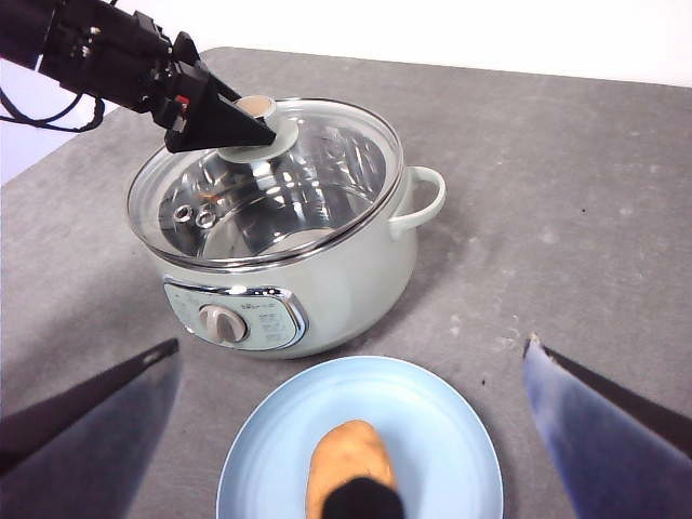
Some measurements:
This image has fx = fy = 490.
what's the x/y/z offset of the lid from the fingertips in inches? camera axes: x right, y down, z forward (-4.7, -3.2, 15.4)
